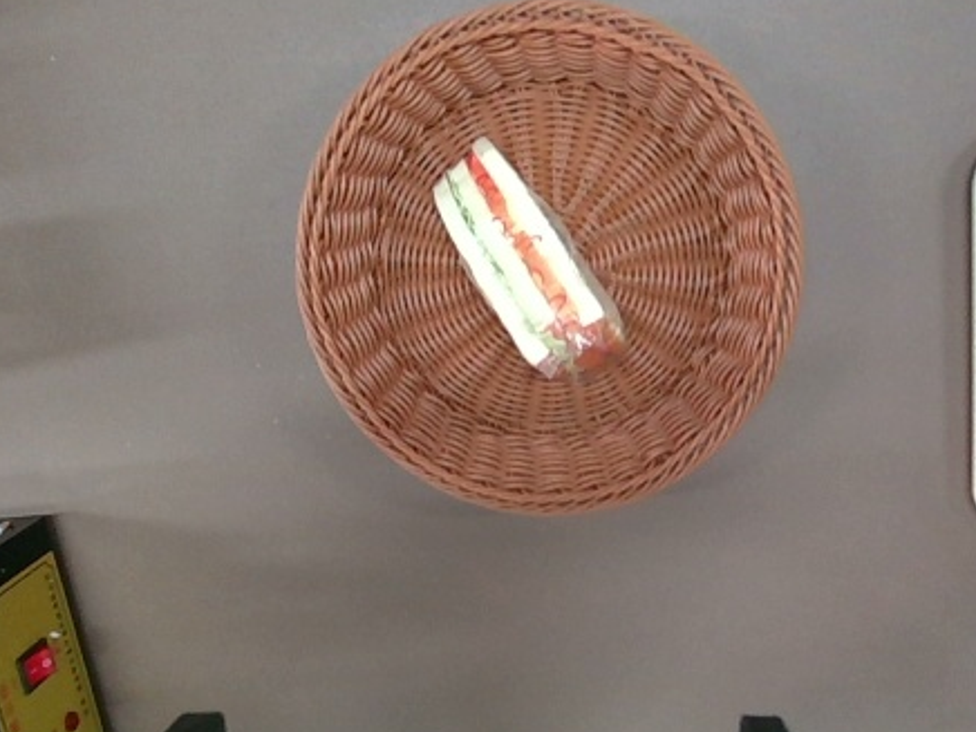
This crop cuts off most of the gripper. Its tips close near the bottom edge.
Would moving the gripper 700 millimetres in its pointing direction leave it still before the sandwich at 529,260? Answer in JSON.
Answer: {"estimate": false}
